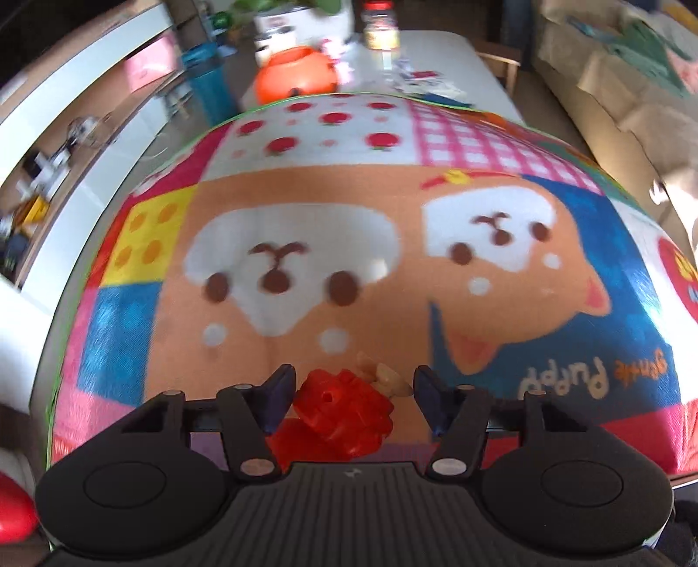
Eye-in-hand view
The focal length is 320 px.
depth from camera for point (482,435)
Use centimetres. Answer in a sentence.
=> The camera is separated from point (482,435) by 6.7 cm.
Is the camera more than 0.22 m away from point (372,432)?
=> no
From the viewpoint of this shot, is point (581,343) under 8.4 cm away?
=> no
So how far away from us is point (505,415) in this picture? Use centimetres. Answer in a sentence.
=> In this image, the depth of point (505,415) is roughly 7.8 cm.
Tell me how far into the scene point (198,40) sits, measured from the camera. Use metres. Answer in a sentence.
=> Relative to the camera, point (198,40) sits at a depth of 1.550 m.
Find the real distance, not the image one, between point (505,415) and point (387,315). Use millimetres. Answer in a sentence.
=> Measured in 3D, the distance from point (505,415) to point (387,315) is 113 mm.
